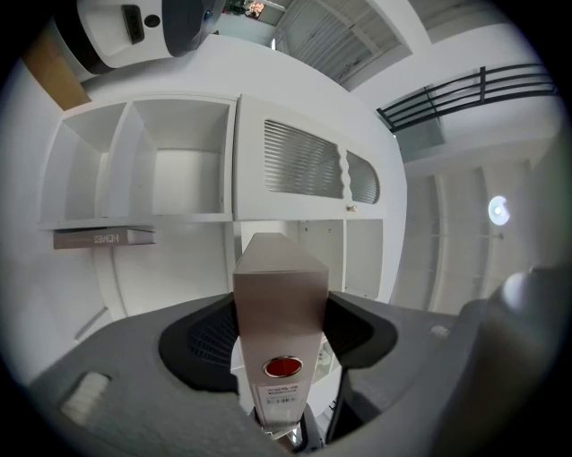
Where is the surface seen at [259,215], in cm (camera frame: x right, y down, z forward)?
(-5.2, -2.6, 26.1)

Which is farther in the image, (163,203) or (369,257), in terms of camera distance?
(369,257)

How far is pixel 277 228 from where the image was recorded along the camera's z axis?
0.576m

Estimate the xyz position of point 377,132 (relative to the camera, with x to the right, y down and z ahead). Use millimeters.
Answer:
(1055, -1114, 1190)

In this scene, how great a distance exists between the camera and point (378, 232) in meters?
0.592

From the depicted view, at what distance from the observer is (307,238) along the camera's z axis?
1.887 feet

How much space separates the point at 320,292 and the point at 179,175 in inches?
21.81

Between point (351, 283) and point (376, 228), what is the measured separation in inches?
14.07

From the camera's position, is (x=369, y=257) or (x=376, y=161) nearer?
(x=376, y=161)

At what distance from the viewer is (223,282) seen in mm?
467

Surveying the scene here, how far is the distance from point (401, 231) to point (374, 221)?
55.51 inches

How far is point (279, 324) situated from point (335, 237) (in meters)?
0.402

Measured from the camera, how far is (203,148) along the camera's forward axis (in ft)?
1.333

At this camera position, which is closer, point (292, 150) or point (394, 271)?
point (292, 150)

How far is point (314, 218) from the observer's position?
331 mm

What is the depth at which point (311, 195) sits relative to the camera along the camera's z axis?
32.7cm

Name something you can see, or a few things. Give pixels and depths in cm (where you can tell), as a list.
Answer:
- box (279,300): 7.8 cm
- grey book (103,237)

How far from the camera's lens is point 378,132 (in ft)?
4.048
